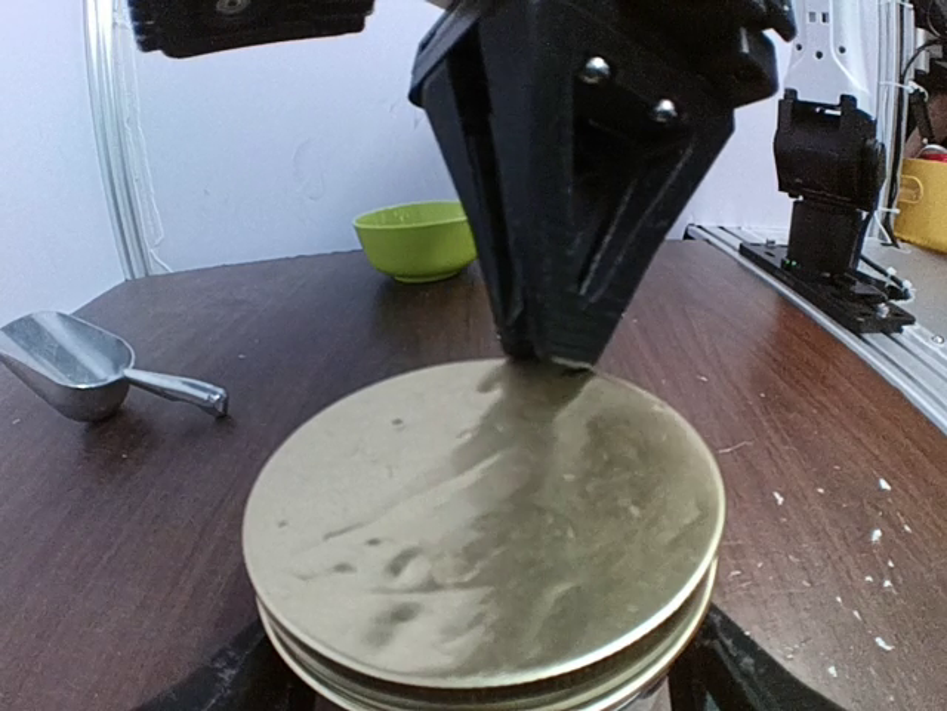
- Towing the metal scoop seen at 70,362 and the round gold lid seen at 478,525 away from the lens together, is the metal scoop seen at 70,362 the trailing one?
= no
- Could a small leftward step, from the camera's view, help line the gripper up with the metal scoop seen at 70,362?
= yes
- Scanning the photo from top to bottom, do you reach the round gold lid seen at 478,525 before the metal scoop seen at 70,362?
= no
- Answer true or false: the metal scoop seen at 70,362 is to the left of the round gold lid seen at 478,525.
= true
